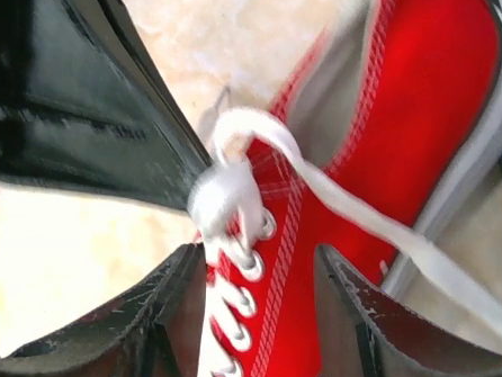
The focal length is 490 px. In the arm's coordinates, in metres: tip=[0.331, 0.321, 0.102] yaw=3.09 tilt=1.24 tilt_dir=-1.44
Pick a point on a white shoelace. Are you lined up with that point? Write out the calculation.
White shoelace: at (224, 198)
Spot straight below the gripper: (297, 268)
Gap right in the picture: about -0.006 m
Gap up in the picture: about 0.016 m
Picture right, in the arm's axes = (cos(yaw), sin(yaw)) = (cos(3.09), sin(3.09)) = (-0.999, 0.052)
Picture up, in the arm's axes = (-sin(yaw), cos(yaw)) = (-0.052, -0.999)
Move = gap right * picture right + gap up * picture up = -0.006 * (-0.999, 0.052) + 0.016 * (-0.052, -0.999) = (0.005, -0.016) m
Target = tip + move = (0.331, 0.321) + (0.005, -0.016) = (0.336, 0.305) m
Distance to move = sqrt(0.005^2 + (-0.016)^2) = 0.017 m
Lined up (within 0.02 m)? 0.017 < 0.02, so yes
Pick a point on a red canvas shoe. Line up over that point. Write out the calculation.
Red canvas shoe: at (396, 111)
Spot straight below the gripper: (297, 268)
Gap right in the picture: about 0.043 m
Gap up in the picture: about 0.047 m
Picture right, in the arm's axes = (cos(yaw), sin(yaw)) = (cos(3.09), sin(3.09)) = (-0.999, 0.052)
Picture up, in the arm's axes = (-sin(yaw), cos(yaw)) = (-0.052, -0.999)
Move = gap right * picture right + gap up * picture up = 0.043 * (-0.999, 0.052) + 0.047 * (-0.052, -0.999) = (-0.045, -0.045) m
Target = tip + move = (0.331, 0.321) + (-0.045, -0.045) = (0.286, 0.276) m
Distance to move = sqrt((-0.045)^2 + (-0.045)^2) = 0.064 m
Lined up to begin with (within 0.02 m)? 0.064 >= 0.02, so no
